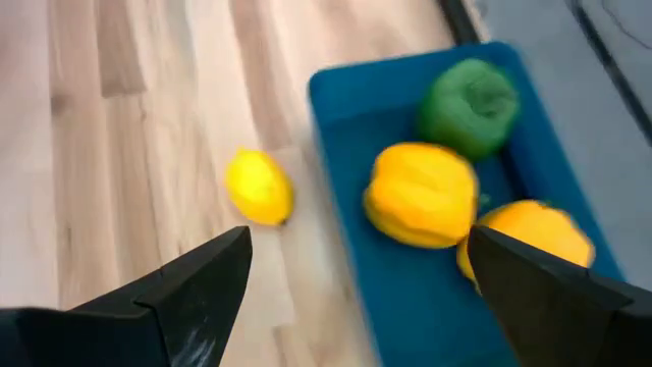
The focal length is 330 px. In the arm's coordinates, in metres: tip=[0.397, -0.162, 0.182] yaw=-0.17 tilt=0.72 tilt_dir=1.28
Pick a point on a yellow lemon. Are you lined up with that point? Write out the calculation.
Yellow lemon: pixel (259, 187)
Going straight down, the gripper lands at: (322, 284)
Gap right in the image ≈ -0.052 m
Gap up in the image ≈ 0.066 m
Image right, in the arm's axes = (cos(yaw), sin(yaw)) = (cos(-0.17), sin(-0.17)) = (0.986, -0.169)
Image up, in the arm's axes = (-sin(yaw), cos(yaw)) = (0.169, 0.986)
Move = gap right × image right + gap up × image up = -0.052 × (0.986, -0.169) + 0.066 × (0.169, 0.986) = (-0.040, 0.074) m
Target = tip + move = (0.397, -0.162) + (-0.040, 0.074) = (0.357, -0.088) m
Length of the move = √((-0.040)² + 0.074²) = 0.084 m
Lined up (within 0.02 m)? 0.084 ≥ 0.02, so no
